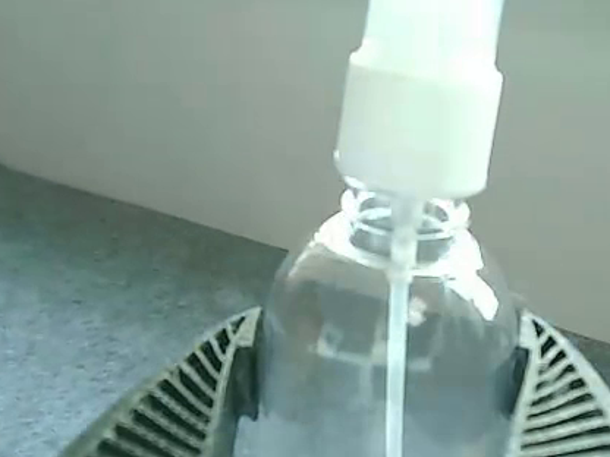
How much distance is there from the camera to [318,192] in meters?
0.525

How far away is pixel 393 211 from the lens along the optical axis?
9.6 cm

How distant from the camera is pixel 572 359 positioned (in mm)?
105

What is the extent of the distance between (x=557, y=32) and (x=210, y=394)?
0.375 metres

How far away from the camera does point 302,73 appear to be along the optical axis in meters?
0.498

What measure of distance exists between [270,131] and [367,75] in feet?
1.452

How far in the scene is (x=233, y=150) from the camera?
55.3 centimetres

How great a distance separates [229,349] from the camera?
0.357 ft

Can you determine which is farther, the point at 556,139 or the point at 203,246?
the point at 203,246

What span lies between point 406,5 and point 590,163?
37.0cm

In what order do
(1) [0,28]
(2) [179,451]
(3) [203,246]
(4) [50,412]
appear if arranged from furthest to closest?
(1) [0,28] > (3) [203,246] > (4) [50,412] > (2) [179,451]

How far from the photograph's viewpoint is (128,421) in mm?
89

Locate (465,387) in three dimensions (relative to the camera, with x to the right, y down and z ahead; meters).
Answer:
(0.025, 0.025, 0.103)

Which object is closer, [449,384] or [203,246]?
[449,384]

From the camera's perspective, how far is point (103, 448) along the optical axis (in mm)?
85

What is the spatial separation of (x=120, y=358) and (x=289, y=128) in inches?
8.54

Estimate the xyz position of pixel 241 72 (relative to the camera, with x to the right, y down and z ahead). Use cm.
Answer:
(-5.1, -12.4, 52.5)

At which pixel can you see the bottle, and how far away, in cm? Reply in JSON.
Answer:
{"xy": [351, 390], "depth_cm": 10.3}

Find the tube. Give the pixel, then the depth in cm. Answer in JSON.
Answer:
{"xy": [395, 405], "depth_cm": 10.1}
